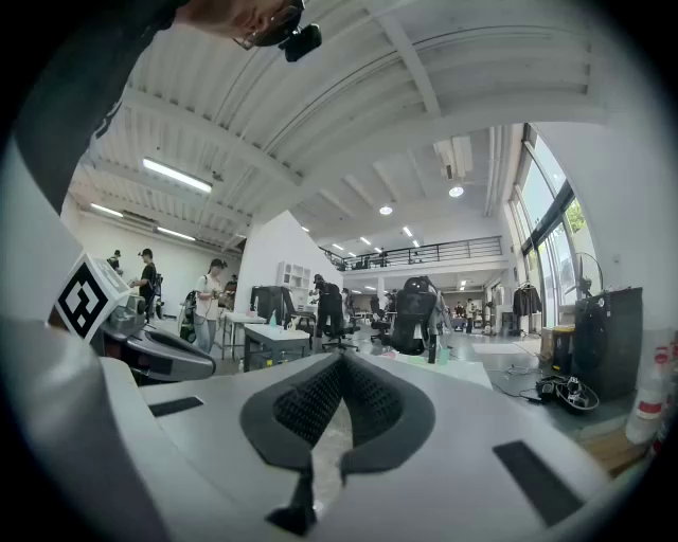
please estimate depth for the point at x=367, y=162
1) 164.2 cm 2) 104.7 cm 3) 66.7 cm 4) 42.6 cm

1

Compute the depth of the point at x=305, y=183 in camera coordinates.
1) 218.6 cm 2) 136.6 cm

1

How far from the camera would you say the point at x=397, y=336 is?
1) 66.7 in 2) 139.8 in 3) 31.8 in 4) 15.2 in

1

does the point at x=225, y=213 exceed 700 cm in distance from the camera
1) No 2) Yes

1

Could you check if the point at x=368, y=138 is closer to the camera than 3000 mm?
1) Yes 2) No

1

